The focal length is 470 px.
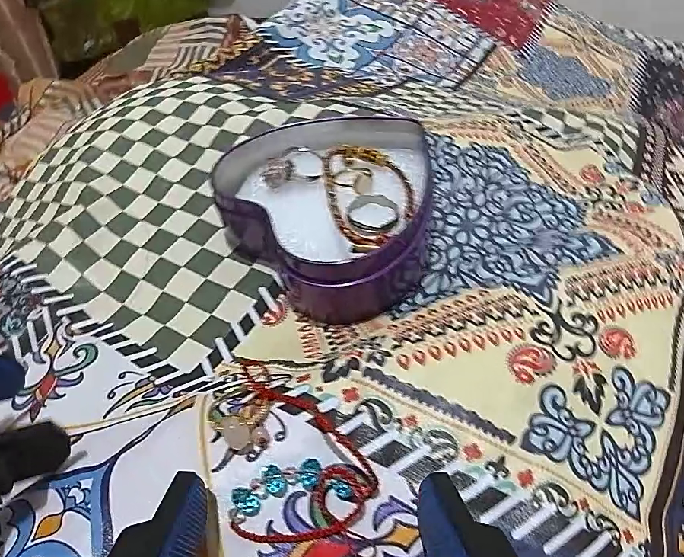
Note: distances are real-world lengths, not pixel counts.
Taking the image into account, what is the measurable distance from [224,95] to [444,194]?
0.535 ft

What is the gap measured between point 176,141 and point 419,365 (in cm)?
20.9

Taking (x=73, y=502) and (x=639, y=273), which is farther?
(x=639, y=273)

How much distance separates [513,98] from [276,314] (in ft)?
1.145

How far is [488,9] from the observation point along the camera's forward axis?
518 mm

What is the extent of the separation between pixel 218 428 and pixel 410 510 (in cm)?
6.1

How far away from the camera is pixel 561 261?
18.5 centimetres

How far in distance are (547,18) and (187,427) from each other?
0.653 m

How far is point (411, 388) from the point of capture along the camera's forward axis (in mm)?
136

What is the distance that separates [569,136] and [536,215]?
0.105m

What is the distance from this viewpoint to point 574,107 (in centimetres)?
40.6

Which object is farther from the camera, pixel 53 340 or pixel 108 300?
pixel 108 300

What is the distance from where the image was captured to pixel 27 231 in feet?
0.789

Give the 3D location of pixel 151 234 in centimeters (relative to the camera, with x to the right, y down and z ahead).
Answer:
(-9.8, -2.6, 22.9)

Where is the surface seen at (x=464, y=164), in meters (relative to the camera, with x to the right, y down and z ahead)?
(0.065, -0.062, 0.241)

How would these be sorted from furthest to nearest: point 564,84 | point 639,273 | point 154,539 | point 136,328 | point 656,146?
point 564,84
point 656,146
point 136,328
point 639,273
point 154,539

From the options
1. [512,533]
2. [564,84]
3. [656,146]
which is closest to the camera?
[512,533]

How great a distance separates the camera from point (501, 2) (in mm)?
533

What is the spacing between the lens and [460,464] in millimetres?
120

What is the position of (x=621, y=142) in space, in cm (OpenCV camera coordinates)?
(19.8, -10.6, 28.5)

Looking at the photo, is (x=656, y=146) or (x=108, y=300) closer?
(x=108, y=300)

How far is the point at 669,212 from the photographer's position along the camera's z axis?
207 mm

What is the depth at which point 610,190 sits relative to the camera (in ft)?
0.770
